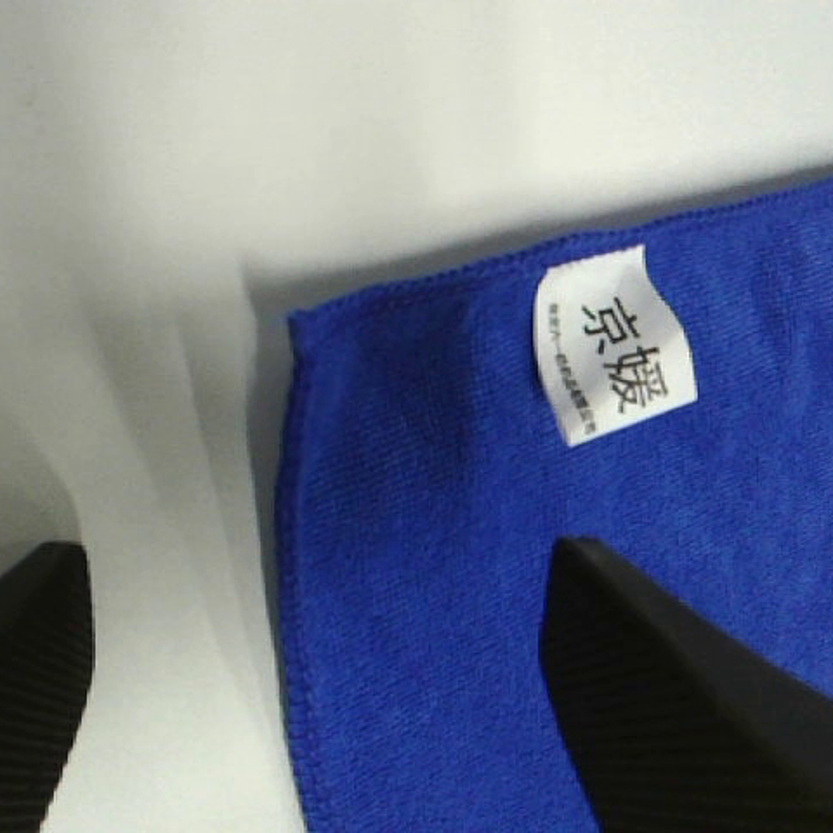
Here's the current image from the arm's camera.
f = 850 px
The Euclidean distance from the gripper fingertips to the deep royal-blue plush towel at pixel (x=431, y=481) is 36mm.
